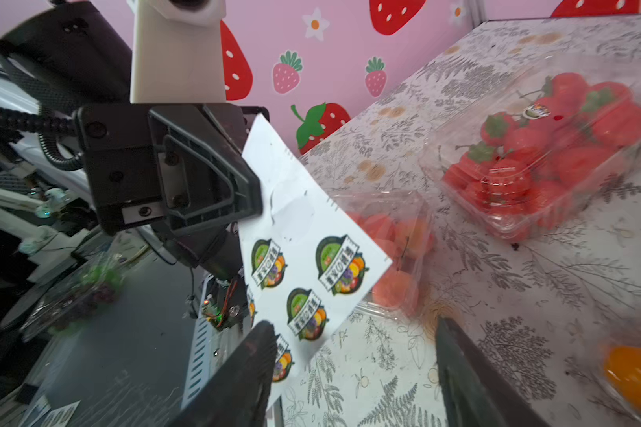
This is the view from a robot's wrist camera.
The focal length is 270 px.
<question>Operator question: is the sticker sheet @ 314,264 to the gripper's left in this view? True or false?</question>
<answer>true</answer>
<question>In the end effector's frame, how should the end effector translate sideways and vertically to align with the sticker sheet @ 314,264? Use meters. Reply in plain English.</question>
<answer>In gripper coordinates, pointing the fingers straight at the sticker sheet @ 314,264 calls for a shift of 0.014 m to the left and 0.022 m up.</answer>
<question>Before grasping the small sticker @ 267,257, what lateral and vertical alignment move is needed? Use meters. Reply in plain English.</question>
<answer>You'd go 0.036 m to the left and 0.015 m up.</answer>
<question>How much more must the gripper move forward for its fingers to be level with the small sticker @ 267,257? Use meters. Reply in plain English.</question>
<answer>The small sticker @ 267,257: 0.022 m.</answer>
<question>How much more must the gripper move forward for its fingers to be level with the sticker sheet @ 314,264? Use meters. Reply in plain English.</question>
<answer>0.011 m.</answer>
